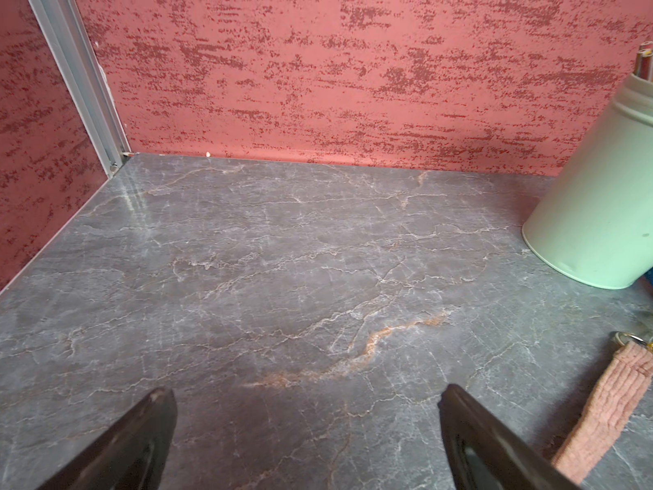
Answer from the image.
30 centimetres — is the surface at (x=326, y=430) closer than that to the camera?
yes

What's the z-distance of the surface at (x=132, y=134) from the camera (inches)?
15.9 inches

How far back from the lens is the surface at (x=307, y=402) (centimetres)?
18.5 centimetres

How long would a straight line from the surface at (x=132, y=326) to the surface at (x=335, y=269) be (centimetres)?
17.7 centimetres

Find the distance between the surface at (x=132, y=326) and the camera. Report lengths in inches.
8.0 inches

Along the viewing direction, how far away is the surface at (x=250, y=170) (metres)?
0.380 metres

